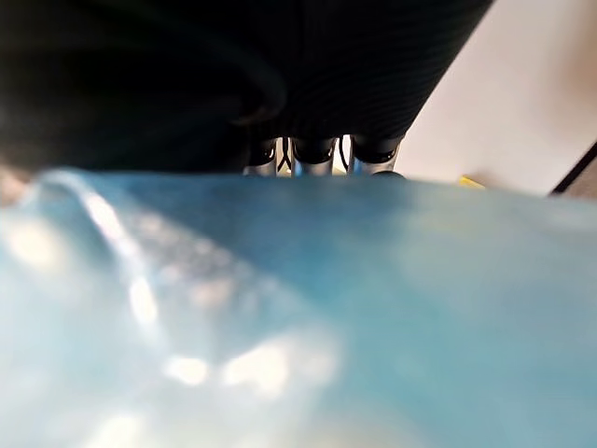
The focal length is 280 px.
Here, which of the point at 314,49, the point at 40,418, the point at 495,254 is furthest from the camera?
the point at 495,254

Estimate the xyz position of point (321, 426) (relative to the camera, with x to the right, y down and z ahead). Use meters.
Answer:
(0.007, 0.042, 0.062)

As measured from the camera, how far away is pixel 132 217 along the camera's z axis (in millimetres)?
61

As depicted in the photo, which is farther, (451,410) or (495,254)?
(495,254)

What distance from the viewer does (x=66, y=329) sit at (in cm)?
5.7

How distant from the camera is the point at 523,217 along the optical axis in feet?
0.301

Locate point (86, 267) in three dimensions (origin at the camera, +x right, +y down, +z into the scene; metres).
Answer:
(-0.043, 0.007, 0.061)

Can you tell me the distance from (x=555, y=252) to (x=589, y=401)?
5.3cm

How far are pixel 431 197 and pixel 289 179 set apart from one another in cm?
4.1

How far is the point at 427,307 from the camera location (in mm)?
80

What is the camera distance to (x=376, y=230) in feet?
0.220

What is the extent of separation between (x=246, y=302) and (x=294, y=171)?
0.058 metres

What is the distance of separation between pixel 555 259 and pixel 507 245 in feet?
0.050

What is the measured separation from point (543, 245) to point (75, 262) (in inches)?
5.53

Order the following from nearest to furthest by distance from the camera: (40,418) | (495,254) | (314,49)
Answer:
1. (314,49)
2. (40,418)
3. (495,254)

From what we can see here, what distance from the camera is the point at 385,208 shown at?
0.074 metres

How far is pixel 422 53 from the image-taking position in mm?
48

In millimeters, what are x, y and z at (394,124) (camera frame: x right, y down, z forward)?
(24, -25, 65)

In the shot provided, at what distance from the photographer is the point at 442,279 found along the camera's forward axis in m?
0.065

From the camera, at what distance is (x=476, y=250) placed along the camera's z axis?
0.308 ft

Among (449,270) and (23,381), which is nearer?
(23,381)

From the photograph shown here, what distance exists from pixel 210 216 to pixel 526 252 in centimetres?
10.5

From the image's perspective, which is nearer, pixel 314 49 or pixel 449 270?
pixel 314 49
